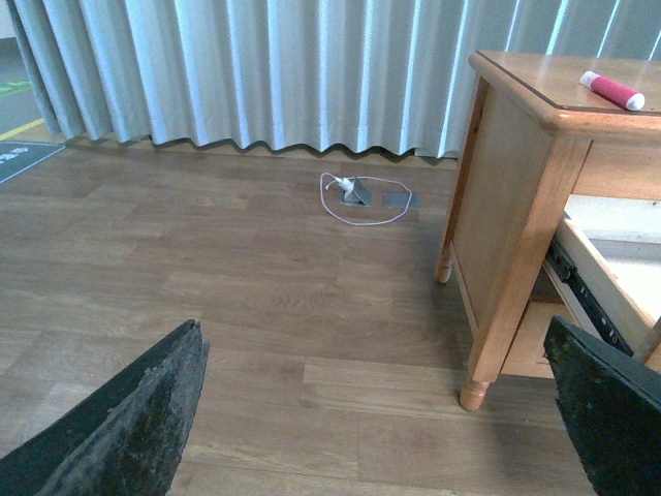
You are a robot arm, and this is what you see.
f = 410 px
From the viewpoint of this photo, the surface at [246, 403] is 72 cm away.
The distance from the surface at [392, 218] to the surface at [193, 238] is 60 cm.
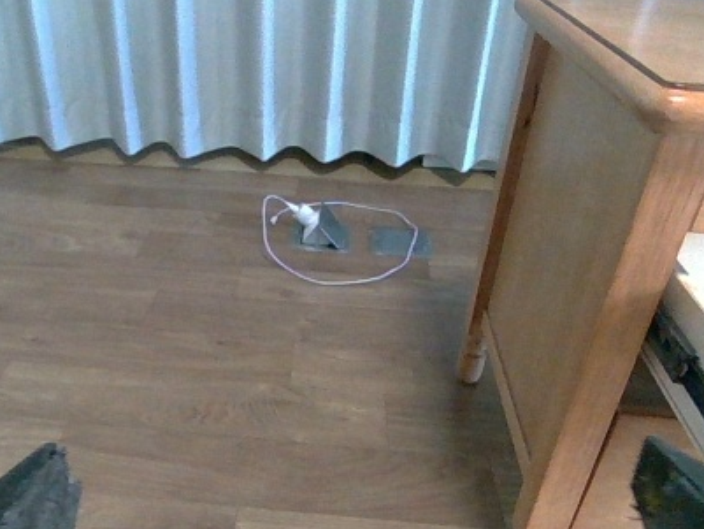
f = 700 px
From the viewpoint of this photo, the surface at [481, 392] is 102 cm away.
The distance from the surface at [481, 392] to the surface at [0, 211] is 106 cm.
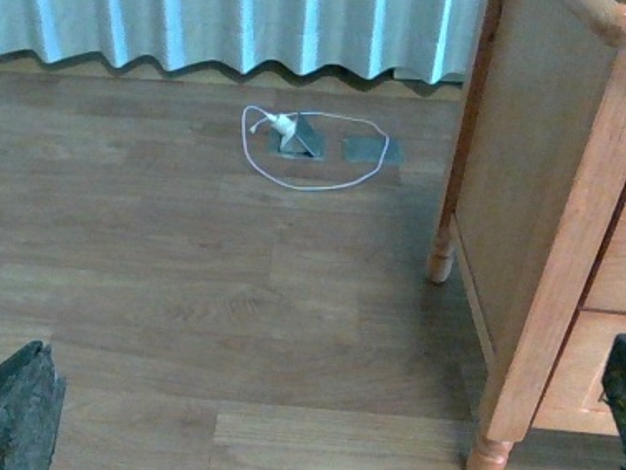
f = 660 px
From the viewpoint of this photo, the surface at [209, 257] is 106 cm away.
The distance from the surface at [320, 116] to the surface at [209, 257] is 62 cm.
